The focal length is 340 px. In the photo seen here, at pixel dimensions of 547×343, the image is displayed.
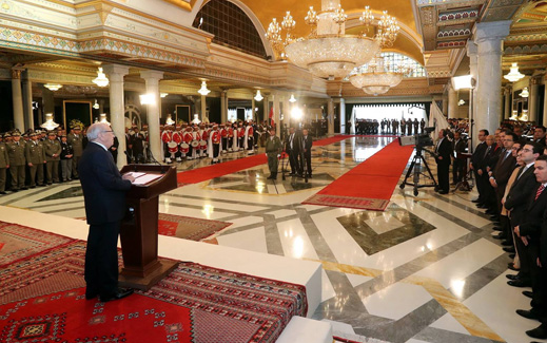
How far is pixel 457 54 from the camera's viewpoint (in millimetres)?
10359

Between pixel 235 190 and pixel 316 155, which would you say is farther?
pixel 316 155

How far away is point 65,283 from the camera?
2.93 metres

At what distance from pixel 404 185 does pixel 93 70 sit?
1186cm

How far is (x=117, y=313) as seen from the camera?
95.7 inches

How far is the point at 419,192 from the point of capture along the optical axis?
7.23 metres

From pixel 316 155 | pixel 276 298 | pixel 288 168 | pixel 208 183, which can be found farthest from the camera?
pixel 316 155

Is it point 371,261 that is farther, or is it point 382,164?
point 382,164

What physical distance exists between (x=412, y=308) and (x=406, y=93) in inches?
918

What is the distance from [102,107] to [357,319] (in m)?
16.0

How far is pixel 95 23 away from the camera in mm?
7544

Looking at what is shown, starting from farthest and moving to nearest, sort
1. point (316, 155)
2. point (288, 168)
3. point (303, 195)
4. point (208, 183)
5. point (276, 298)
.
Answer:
point (316, 155)
point (288, 168)
point (208, 183)
point (303, 195)
point (276, 298)

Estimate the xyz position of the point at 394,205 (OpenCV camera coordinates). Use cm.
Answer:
(224, 62, 627)

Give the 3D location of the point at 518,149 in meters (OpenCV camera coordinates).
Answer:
(2.77, -0.25, 3.77)

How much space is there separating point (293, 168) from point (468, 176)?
4.43 m

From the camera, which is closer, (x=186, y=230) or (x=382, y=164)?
(x=186, y=230)

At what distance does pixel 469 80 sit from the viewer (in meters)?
7.19

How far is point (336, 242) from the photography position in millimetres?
4512

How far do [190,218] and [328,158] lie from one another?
8.33 metres

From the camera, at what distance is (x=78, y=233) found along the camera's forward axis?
4195 millimetres

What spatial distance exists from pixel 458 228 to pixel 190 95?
16889 mm

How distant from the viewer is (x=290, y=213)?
5.85 metres

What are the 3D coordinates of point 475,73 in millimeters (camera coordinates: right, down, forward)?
(4195, -2031, 6854)
